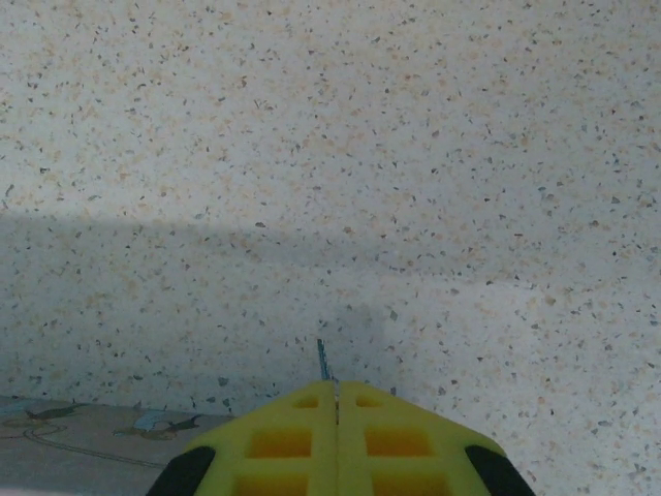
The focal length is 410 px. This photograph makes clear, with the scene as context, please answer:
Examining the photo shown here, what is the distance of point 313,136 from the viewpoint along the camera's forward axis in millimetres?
190

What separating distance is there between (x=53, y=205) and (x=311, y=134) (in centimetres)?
12.7

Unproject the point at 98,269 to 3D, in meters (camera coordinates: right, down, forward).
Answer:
(-0.107, 0.008, 0.183)

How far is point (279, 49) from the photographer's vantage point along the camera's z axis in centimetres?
19.9

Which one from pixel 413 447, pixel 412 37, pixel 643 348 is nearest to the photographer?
pixel 413 447

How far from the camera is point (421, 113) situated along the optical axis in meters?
0.190

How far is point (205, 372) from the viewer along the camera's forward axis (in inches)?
6.82

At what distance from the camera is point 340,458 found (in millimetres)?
61

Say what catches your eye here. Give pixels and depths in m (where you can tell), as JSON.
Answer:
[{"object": "key", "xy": [322, 360], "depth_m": 0.170}, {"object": "box", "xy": [83, 443]}]

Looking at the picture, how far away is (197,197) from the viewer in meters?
0.187

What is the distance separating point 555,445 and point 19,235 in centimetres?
25.4

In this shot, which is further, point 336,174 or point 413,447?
point 336,174

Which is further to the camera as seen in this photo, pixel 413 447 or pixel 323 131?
pixel 323 131

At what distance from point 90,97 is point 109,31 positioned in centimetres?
3.7

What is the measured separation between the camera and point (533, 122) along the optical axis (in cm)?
18.6

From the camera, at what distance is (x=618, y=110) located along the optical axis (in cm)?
18.5

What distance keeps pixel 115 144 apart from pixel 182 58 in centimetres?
5.4

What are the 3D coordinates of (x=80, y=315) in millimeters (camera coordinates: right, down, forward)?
(-113, 29, 180)
